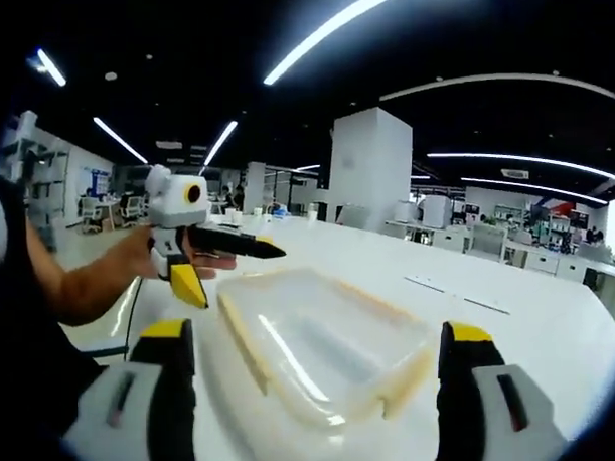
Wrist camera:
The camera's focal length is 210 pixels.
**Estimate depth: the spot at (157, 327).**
73 millimetres

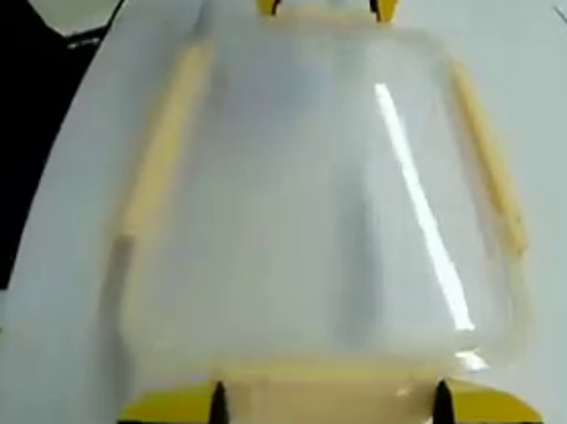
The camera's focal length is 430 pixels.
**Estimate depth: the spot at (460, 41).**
396 millimetres

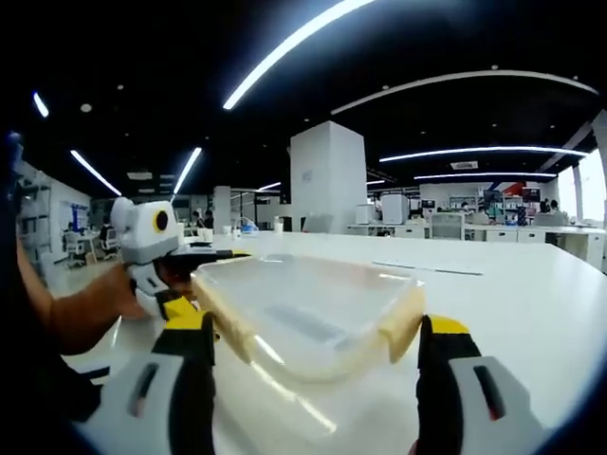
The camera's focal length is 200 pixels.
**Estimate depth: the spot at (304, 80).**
2174 millimetres

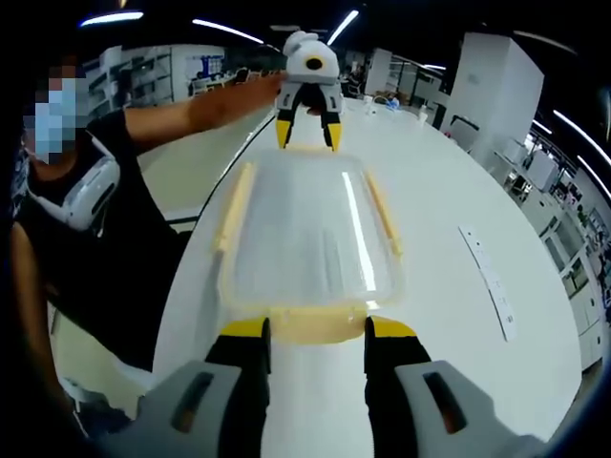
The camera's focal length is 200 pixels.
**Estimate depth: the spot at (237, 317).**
227 millimetres

